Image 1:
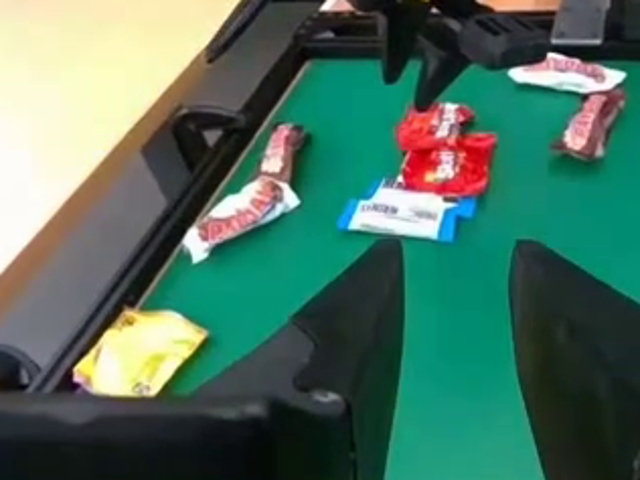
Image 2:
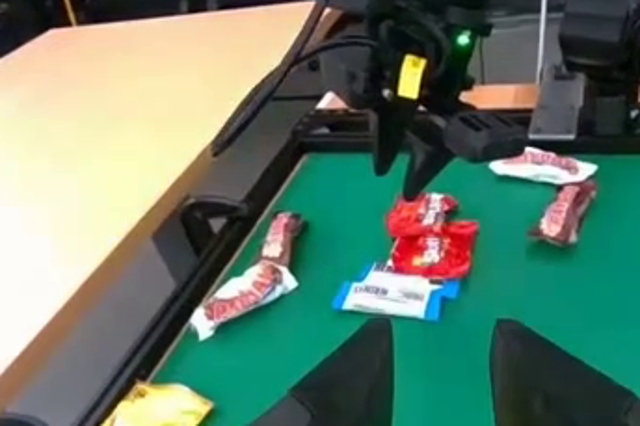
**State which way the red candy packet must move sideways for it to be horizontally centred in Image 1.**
left

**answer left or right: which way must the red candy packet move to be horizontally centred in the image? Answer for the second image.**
left

